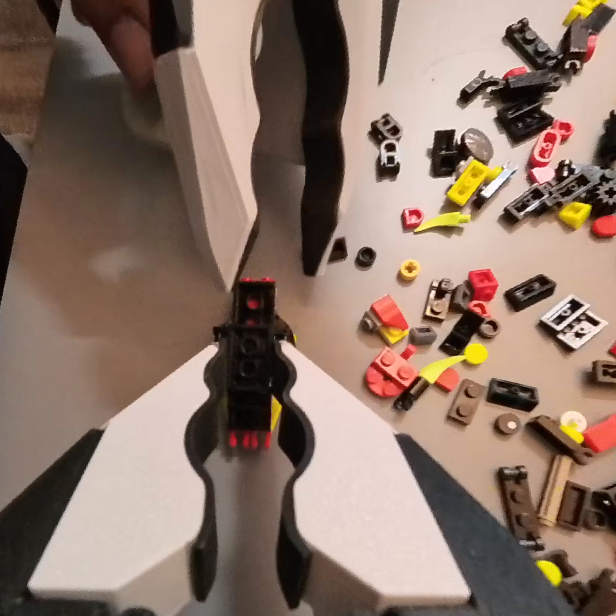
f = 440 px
Let me know the depth of the surface at (34, 560). Use meters. Number only.

0.056

For this image, determine the depth of the surface at (34, 191). Use meters. Number only.

0.204

Looking at this photo, what's the depth of the surface at (28, 102)? Use meters. Number only.

1.151

is the camera less than 0.08 m away from the surface at (272, 144)
Write 1 for yes and 0 for no.

0

